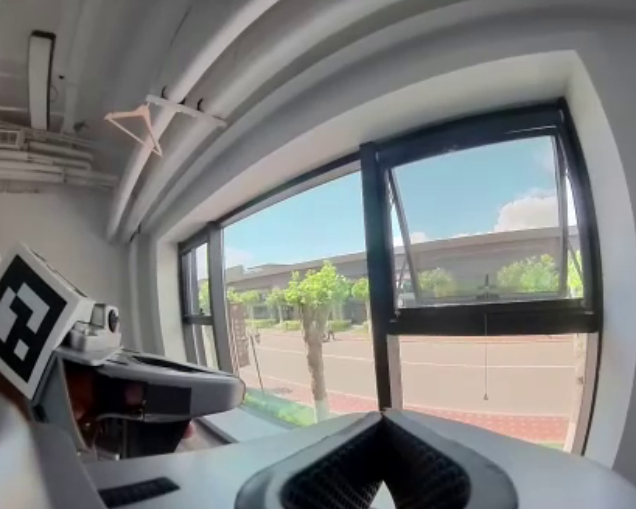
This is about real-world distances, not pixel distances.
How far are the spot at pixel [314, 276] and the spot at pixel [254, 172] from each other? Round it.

Roughly 0.7 metres.

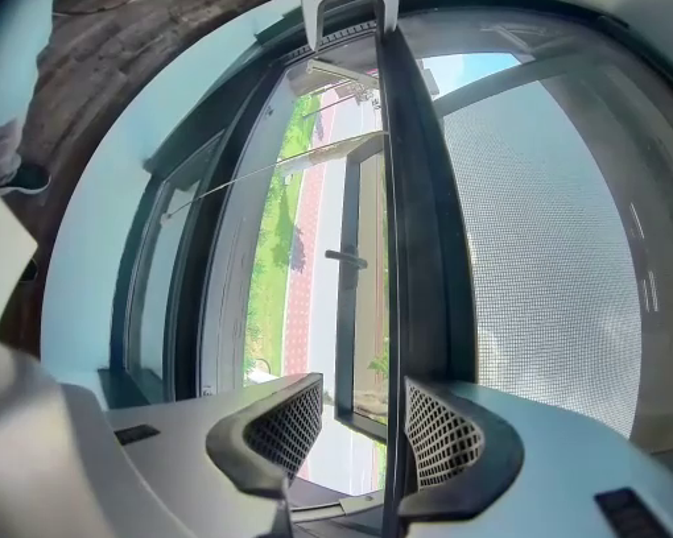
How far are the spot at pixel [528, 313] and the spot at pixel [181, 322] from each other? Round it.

Roughly 0.4 metres.

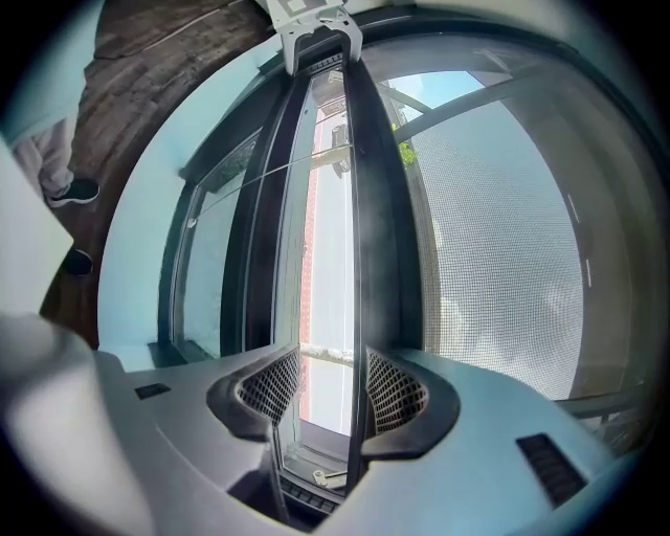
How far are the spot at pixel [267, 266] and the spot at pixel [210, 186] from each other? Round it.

Roughly 0.9 metres.

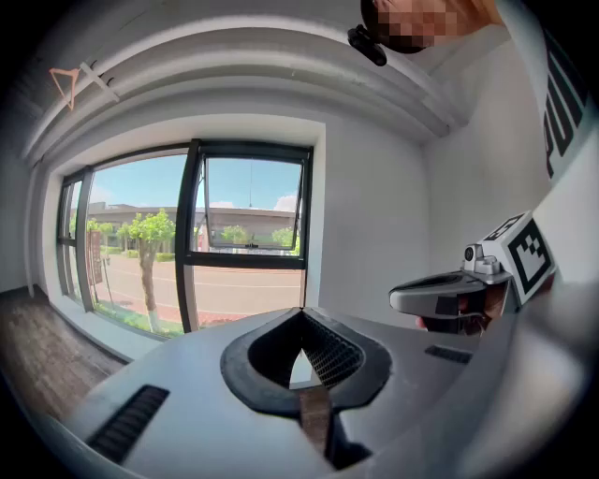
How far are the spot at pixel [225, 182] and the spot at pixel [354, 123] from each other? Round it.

Roughly 1.1 metres.

